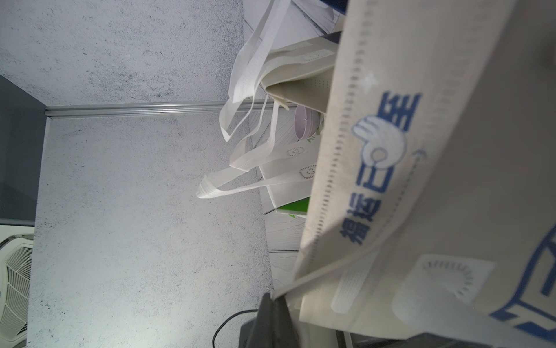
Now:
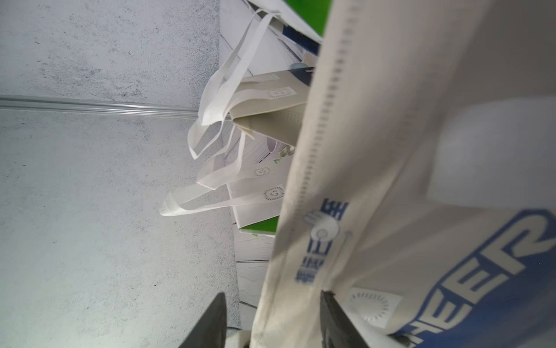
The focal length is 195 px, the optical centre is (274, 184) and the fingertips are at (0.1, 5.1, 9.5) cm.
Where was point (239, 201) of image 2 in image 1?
[274, 181]
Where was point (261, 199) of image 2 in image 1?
[296, 178]
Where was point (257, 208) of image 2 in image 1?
[293, 187]
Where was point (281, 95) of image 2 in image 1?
[316, 58]
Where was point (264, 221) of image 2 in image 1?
[300, 200]
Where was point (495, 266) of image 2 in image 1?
out of view
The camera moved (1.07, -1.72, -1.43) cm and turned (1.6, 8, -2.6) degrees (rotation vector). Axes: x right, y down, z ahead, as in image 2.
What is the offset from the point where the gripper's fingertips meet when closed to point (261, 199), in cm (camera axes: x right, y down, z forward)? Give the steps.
Same point in image 1: (296, 178)
Lens distortion: small, but non-square pixels can throw off triangulation
Estimated depth ≈ 24.3 cm
Right of the camera ≈ -1.7 cm
Down from the camera ≈ 1.7 cm
From the fingertips = (right, down, depth) - fingertips = (-1.7, 1.7, 24.3) - (0.1, 5.1, 9.5) = (-1.8, -3.4, 14.8) cm
Would closing now pinch that exact spot? no
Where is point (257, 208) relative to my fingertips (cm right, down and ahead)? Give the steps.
Same point in image 1: (293, 187)
Lens distortion: small, but non-square pixels can throw off triangulation
Estimated depth ≈ 23.4 cm
Right of the camera ≈ -2.0 cm
Down from the camera ≈ 2.7 cm
From the fingertips = (right, down, depth) - fingertips = (-2.0, 2.7, 23.4) - (0.1, 5.1, 9.5) = (-2.1, -2.4, 13.9) cm
Would closing now pinch that exact spot? no
